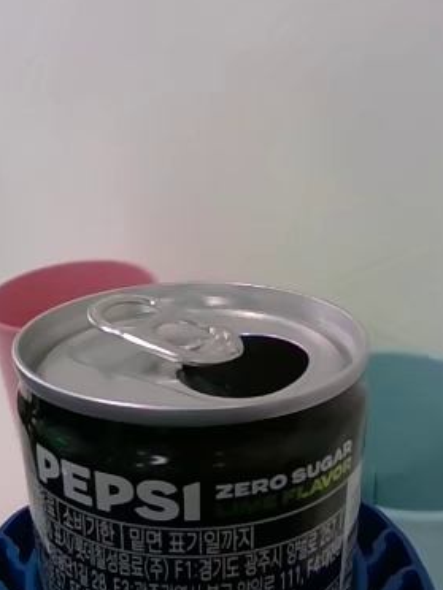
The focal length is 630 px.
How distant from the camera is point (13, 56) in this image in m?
0.801

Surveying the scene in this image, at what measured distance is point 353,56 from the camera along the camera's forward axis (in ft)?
1.657

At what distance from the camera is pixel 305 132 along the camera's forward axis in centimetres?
55.7

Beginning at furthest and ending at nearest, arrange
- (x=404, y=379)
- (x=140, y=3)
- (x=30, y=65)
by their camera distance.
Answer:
(x=30, y=65)
(x=140, y=3)
(x=404, y=379)

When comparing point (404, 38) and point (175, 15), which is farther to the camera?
point (175, 15)

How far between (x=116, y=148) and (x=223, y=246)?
184mm

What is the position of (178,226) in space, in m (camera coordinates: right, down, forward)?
(-0.048, -0.077, 0.700)

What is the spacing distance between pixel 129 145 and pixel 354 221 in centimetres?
29.3

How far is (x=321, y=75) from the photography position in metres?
0.529

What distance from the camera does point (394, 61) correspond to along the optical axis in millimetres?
486

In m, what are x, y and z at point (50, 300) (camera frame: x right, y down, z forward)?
(-0.184, 0.006, 0.662)

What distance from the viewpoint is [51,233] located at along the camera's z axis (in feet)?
2.898

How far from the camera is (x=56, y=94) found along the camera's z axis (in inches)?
30.30

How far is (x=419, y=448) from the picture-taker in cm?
45.2

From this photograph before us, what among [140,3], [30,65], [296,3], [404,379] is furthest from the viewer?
[30,65]

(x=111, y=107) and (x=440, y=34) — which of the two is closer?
(x=440, y=34)

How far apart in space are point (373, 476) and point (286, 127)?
308 millimetres

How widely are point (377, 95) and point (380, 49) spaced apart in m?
0.034

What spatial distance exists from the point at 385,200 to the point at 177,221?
0.828 feet

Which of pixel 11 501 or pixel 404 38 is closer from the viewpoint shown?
pixel 404 38

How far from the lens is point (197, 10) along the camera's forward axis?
589 mm

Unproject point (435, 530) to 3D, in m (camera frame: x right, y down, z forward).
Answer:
(0.105, 0.116, 0.308)

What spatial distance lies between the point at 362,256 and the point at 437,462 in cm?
19.1
